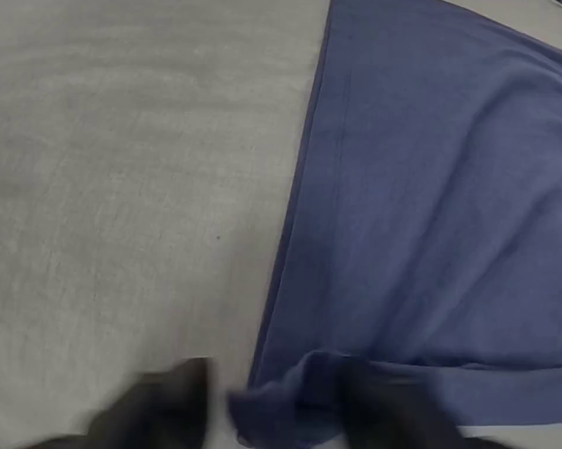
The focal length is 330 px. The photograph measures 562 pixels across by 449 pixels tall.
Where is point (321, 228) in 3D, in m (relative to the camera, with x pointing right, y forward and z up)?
(0.019, 0.154, -0.002)

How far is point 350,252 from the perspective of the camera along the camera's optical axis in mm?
149

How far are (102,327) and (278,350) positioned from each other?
0.073 meters

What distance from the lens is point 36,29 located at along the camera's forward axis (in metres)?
0.256

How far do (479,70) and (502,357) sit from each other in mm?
257

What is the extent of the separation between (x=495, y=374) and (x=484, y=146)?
5.92 inches

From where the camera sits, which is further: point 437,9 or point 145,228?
point 437,9

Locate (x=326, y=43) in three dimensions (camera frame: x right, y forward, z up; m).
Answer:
(0.038, 0.246, 0.148)

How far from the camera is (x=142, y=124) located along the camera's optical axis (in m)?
0.183

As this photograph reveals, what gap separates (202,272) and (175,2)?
0.296m

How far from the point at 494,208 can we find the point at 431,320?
86 millimetres

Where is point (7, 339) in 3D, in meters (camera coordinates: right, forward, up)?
(-0.124, 0.112, -0.053)

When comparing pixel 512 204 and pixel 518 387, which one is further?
pixel 512 204

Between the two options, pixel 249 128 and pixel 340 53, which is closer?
pixel 249 128

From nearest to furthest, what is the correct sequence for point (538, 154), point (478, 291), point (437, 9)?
point (478, 291) → point (538, 154) → point (437, 9)

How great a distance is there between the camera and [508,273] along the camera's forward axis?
0.151 metres

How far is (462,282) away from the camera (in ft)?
0.474

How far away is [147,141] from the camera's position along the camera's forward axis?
176 millimetres

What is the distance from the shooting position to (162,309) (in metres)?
0.129

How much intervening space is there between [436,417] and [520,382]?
110 mm

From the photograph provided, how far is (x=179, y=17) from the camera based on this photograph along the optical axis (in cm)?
26.1

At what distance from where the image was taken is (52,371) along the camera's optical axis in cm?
10.9

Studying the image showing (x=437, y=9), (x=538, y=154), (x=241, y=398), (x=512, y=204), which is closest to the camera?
(x=241, y=398)
